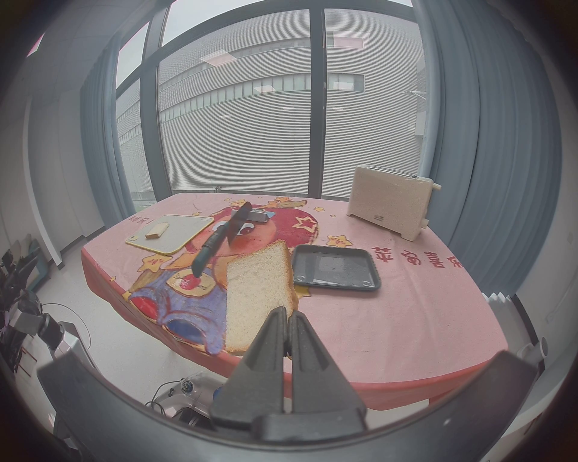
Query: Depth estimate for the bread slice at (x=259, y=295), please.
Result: 9.9 centimetres.
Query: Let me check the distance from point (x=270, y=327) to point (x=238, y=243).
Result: 29.6 centimetres.
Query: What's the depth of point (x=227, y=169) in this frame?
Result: 110.7 centimetres.
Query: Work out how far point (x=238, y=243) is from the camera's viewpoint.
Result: 34.7 centimetres.
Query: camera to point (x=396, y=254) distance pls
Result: 30.6 centimetres.
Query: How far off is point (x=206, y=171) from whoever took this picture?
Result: 115.5 centimetres.
